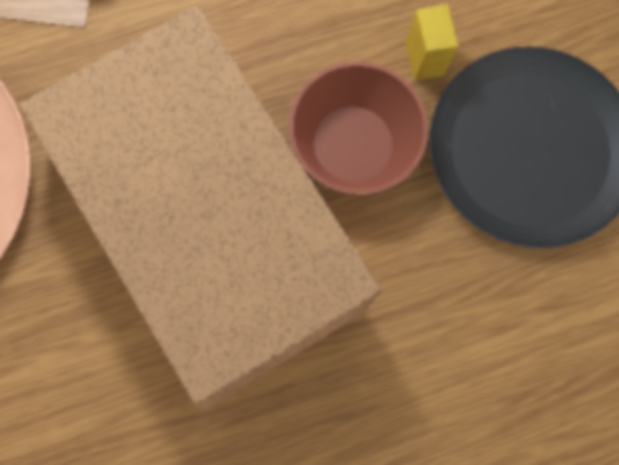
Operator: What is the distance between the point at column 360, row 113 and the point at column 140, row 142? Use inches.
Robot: 8
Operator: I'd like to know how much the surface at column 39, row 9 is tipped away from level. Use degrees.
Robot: 1
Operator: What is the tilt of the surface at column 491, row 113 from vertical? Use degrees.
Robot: 90
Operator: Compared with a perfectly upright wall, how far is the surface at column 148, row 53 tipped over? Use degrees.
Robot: 90
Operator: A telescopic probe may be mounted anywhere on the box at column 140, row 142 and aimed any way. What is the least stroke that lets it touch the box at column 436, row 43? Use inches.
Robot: 6
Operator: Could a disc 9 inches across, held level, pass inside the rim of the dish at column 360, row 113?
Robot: Nope
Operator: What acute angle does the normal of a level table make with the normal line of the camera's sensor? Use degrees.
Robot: 13
